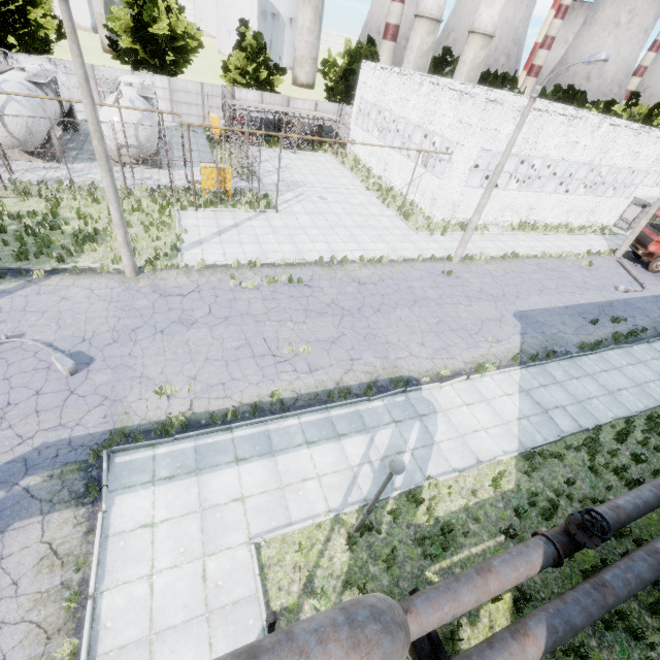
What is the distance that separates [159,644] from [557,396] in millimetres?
14329

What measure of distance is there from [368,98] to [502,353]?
29.2 meters

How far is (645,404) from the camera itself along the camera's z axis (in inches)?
534

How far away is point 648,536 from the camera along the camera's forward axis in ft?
30.7

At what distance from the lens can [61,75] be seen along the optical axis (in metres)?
24.3

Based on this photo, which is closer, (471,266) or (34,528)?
(34,528)

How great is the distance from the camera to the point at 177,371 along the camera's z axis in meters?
10.8

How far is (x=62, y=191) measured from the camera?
17625mm

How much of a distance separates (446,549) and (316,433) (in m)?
4.37

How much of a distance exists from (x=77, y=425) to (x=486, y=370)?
13942 millimetres

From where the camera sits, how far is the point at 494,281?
19516 millimetres

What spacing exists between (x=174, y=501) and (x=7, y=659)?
3281 millimetres

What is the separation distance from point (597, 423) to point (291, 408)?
37.4 ft

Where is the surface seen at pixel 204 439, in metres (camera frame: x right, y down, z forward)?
(-3.49, 3.06, 9.20)

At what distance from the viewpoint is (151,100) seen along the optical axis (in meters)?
23.7

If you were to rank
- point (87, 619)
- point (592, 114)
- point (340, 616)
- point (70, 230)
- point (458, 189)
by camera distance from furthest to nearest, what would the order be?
point (592, 114) > point (458, 189) > point (70, 230) > point (87, 619) > point (340, 616)

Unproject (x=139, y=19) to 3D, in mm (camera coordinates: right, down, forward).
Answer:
(-17315, -28295, 30031)

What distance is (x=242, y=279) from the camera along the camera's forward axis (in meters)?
15.2

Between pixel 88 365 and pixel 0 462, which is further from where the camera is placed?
pixel 88 365

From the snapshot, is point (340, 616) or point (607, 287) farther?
point (607, 287)

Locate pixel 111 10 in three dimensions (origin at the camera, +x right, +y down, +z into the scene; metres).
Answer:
(-19.23, -28.14, 29.09)

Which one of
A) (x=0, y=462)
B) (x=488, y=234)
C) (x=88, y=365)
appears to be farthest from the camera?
(x=488, y=234)

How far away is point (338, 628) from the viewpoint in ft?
8.75
